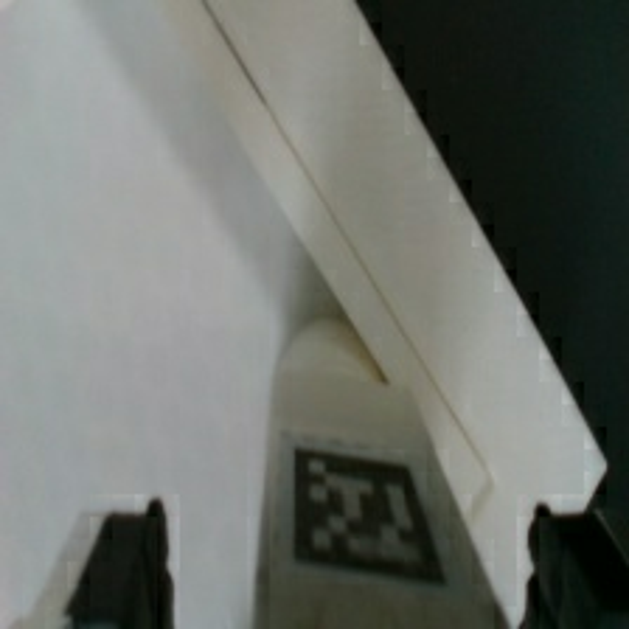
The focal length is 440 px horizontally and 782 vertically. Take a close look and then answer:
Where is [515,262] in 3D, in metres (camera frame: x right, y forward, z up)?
(0.054, 0.124, 0.007)

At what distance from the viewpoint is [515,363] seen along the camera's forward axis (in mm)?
99

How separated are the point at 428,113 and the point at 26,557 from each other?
134 millimetres

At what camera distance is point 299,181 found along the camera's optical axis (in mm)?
92

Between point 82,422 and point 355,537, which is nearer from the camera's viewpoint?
point 355,537

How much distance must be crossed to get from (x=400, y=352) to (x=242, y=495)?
2.24 inches

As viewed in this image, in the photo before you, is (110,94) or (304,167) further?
(110,94)

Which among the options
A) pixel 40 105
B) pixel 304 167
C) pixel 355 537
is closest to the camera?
pixel 355 537

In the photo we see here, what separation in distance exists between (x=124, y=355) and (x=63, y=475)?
2.8 centimetres

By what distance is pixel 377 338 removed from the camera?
0.320 ft

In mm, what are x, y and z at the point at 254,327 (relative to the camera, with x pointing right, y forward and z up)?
(-18, 123, -3)

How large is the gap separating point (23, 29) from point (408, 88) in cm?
9.8

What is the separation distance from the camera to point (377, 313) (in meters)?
0.097

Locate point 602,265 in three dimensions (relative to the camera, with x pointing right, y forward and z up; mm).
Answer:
(80, 125, 7)

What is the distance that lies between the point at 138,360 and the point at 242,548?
0.140ft

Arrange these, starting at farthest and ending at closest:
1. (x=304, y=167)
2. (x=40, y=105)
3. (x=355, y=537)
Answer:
(x=40, y=105)
(x=304, y=167)
(x=355, y=537)

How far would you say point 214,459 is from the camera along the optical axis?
128 mm

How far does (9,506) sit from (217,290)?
70 millimetres

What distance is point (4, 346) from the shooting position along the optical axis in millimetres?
122

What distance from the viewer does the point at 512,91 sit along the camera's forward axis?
0.118 metres

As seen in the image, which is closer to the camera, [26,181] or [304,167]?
[304,167]

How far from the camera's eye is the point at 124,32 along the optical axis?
11.2cm

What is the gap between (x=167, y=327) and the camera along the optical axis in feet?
0.401
